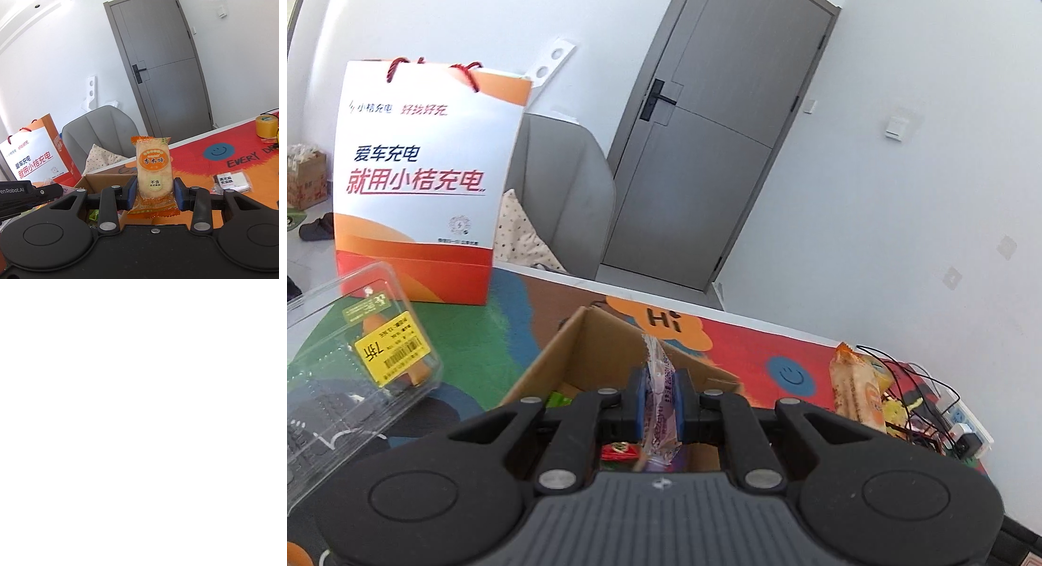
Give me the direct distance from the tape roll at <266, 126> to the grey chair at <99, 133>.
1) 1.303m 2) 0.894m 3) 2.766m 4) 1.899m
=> 2
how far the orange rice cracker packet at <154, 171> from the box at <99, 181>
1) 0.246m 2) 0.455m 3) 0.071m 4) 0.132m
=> 1
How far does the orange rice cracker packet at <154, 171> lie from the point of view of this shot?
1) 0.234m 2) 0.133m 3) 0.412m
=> 2
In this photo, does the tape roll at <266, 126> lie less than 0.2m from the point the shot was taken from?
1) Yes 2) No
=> 2
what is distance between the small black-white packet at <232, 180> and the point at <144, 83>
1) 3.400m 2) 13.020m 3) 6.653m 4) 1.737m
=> 4
